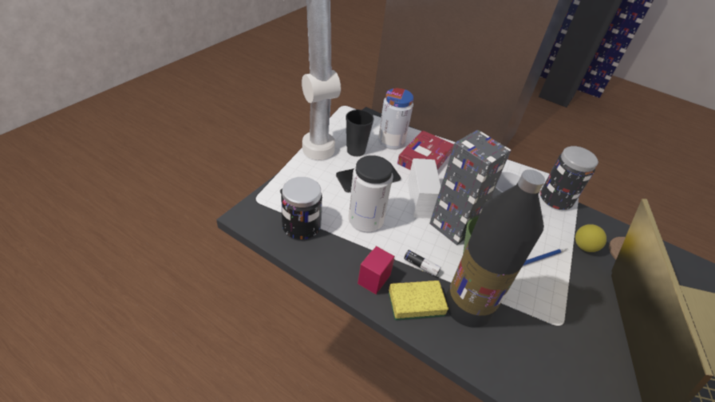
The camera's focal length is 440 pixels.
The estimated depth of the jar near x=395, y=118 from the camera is 102.7 centimeters.
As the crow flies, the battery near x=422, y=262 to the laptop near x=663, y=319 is 37.8 centimeters.
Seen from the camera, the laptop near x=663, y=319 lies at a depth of 63.7 centimeters.
